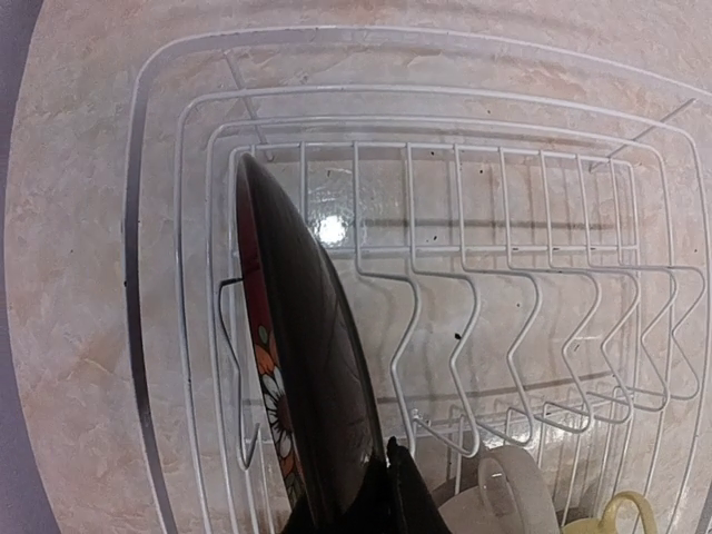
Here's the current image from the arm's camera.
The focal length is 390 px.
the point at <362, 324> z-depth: 9.5 in.
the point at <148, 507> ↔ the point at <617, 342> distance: 15.0 in.
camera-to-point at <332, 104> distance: 9.6 in.
